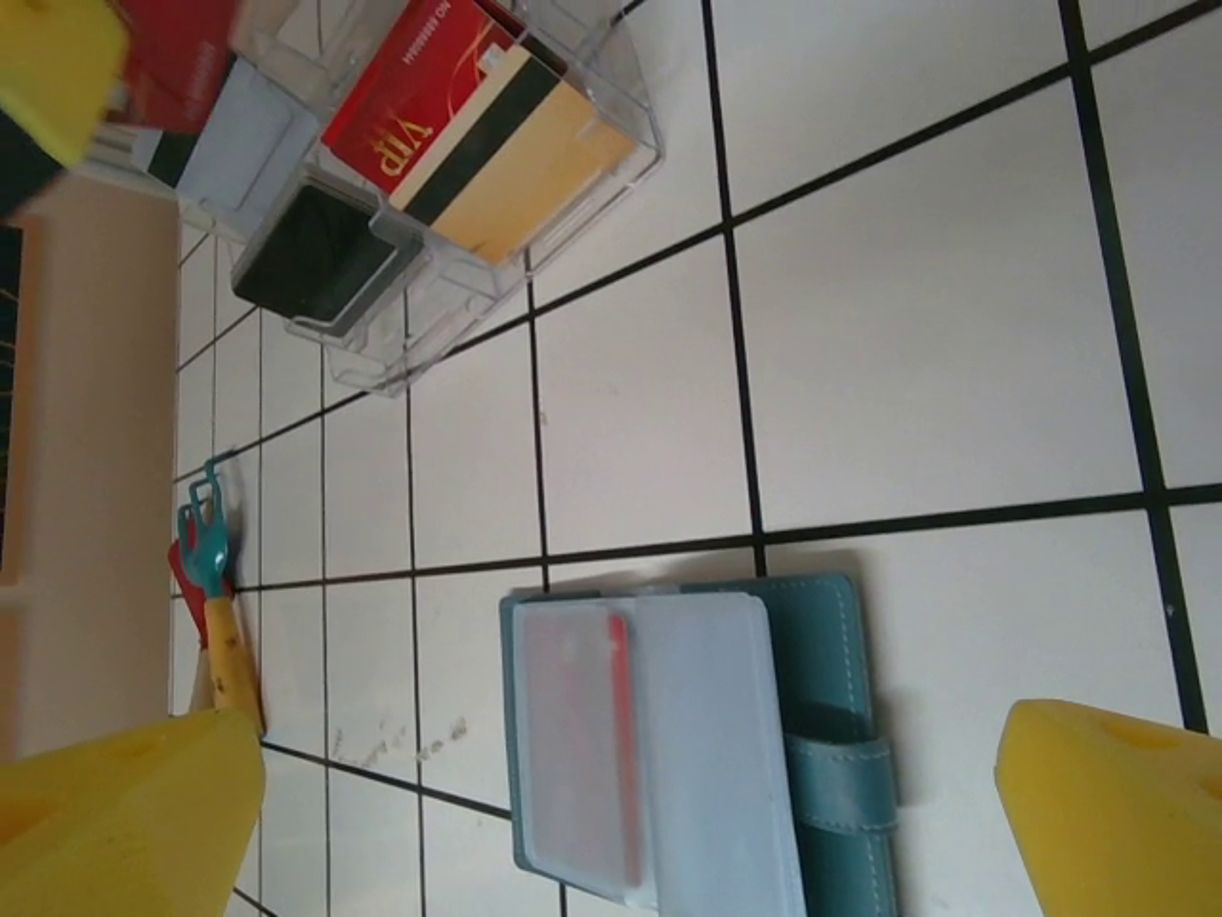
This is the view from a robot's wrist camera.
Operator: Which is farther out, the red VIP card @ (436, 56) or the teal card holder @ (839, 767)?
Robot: red VIP card
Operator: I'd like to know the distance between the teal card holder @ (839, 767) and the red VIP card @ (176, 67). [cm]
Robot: 25.7
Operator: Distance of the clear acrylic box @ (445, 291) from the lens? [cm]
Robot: 34.4
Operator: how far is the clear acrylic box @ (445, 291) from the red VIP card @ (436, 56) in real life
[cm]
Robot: 11.1
